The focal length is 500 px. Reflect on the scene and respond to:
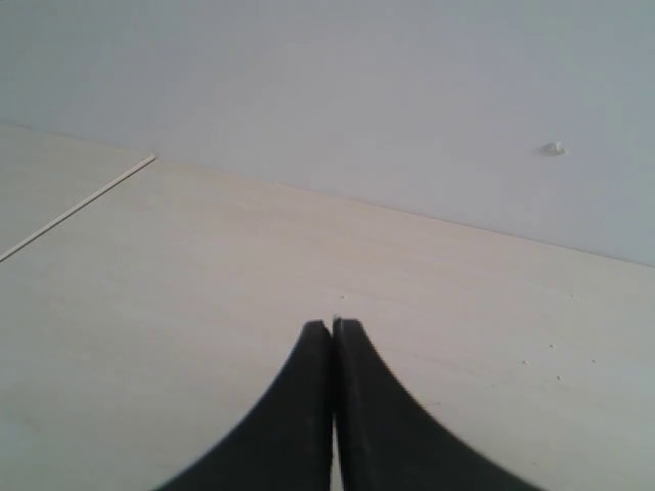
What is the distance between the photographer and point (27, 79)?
68.7cm

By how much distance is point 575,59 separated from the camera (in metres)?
0.552

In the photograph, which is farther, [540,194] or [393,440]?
[540,194]

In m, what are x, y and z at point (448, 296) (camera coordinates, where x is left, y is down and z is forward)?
(-0.129, 0.077, 0.528)

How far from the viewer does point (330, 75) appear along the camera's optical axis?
0.608m

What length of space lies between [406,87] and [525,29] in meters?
0.138

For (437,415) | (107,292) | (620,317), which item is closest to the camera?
(437,415)

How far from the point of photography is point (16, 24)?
25.43 inches

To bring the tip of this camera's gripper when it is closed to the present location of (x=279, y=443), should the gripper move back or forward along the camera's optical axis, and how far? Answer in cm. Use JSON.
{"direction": "back", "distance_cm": 5.0}

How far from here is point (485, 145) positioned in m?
0.620

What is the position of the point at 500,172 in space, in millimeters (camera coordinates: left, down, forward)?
(-220, -63, 634)

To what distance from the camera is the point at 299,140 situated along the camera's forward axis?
2.170 ft

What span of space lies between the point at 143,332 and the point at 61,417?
0.092 m

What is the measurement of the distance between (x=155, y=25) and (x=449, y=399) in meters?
0.532

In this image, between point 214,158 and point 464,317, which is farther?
point 214,158

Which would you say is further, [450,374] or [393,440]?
[450,374]

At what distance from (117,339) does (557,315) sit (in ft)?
1.395

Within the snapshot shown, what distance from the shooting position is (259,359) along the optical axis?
40.7cm

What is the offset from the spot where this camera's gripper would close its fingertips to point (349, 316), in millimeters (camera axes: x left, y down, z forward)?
(-21, 56, 354)

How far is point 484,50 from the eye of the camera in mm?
563

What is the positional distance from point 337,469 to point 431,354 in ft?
1.177

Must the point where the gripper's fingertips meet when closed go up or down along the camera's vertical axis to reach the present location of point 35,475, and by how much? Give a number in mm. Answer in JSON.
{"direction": "down", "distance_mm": 116}

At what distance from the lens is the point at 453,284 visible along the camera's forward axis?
21.63 inches

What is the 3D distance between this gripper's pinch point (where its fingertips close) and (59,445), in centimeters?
28.0

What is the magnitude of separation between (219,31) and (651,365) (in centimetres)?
57.9

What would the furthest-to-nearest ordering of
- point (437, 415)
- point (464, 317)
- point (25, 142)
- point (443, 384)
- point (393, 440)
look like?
point (25, 142), point (464, 317), point (443, 384), point (437, 415), point (393, 440)

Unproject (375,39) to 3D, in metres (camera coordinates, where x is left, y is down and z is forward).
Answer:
(-0.056, -0.209, 0.576)
